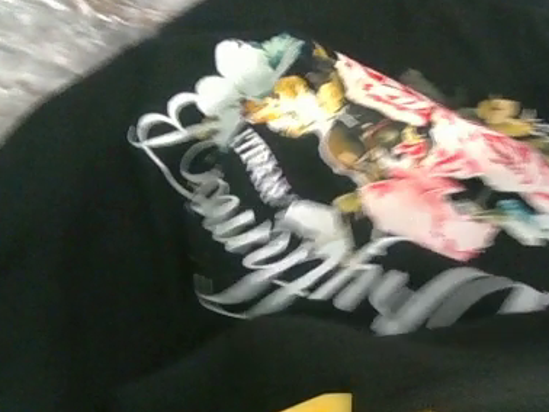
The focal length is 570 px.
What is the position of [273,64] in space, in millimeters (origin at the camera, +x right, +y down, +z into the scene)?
(0, -63, 257)

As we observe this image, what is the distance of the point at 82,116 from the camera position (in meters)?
0.260

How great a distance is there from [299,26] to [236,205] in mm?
153

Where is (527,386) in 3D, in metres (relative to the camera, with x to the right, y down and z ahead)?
(0.042, 0.030, 0.089)

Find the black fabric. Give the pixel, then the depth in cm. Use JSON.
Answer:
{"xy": [92, 241], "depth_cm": 24.5}

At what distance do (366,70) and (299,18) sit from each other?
3.71 inches

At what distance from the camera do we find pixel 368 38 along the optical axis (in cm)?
35.4

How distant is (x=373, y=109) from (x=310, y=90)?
3.0cm

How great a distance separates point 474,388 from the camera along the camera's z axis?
87 mm

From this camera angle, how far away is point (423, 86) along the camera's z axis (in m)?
0.349

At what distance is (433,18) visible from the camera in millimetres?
375

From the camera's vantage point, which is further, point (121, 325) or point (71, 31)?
point (71, 31)

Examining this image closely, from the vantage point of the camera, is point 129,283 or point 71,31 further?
point 71,31

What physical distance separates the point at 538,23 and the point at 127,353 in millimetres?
356

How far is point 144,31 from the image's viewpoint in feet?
1.050

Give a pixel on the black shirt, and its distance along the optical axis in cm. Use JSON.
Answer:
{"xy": [455, 9], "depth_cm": 38.3}

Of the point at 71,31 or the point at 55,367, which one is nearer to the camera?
the point at 55,367

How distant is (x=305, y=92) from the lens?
9.84 inches

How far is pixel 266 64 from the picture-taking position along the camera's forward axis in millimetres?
258
